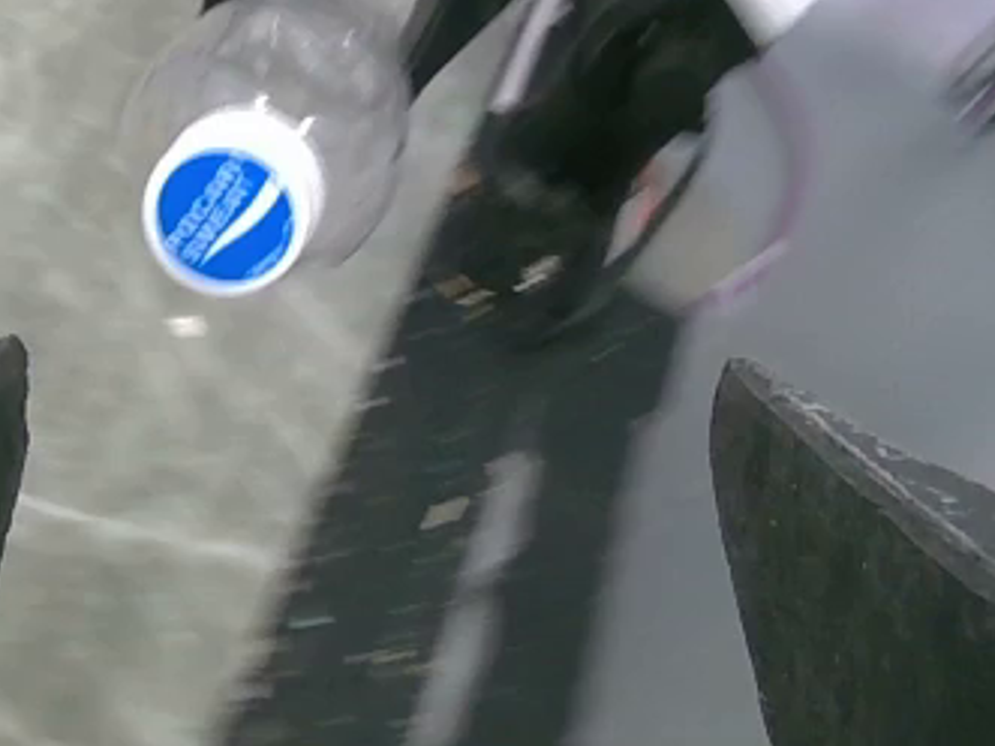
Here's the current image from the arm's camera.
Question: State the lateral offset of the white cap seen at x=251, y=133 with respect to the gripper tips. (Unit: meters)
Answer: 0.024 m to the left.

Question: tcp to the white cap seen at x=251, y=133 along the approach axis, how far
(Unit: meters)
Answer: Approximately 0.063 m.

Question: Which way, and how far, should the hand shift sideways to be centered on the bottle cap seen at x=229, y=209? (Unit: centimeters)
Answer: 2.7 cm to the left.

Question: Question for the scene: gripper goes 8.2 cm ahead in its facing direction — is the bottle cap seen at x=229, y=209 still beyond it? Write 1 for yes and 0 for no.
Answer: 0

